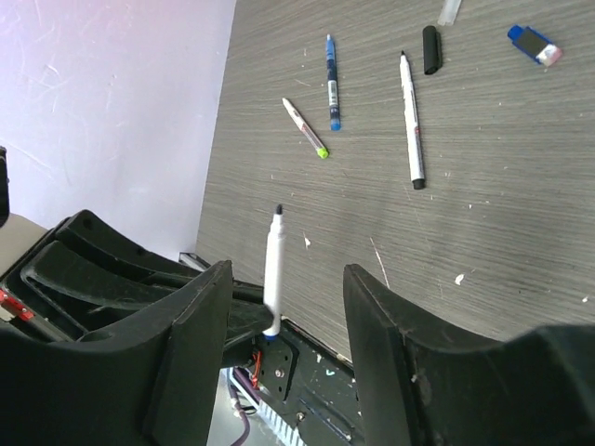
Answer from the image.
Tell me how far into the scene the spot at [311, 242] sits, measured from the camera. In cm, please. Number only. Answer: 42.8
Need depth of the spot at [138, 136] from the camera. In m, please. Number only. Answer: 0.654
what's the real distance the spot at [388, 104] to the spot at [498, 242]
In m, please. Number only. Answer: 0.169
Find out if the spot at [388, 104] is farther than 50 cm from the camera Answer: No
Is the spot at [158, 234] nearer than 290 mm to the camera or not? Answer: No
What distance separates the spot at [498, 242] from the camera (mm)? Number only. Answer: 262
